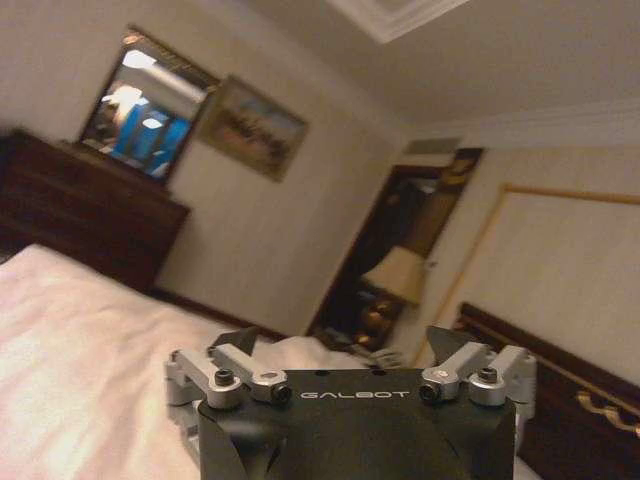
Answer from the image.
Q: Estimate the distance from the camera to pixel (567, 153). Give it in m. Just the number.
A: 2.21
Q: Let me know the depth of pixel (323, 193). Give it in m. Just the number.
A: 3.66
Q: Camera-to-pixel (571, 462) range in m? Just the number.
A: 1.53
Q: Work out how far pixel (624, 282) is from the camera's viewpoint. Give it in m. Just the number.
A: 1.68
Q: From the camera's point of view, is pixel (292, 243) or pixel (50, 161) farther away?
A: pixel (292, 243)
Q: Looking at this photo, what's the depth of pixel (463, 53) in m? Just the number.
A: 2.29
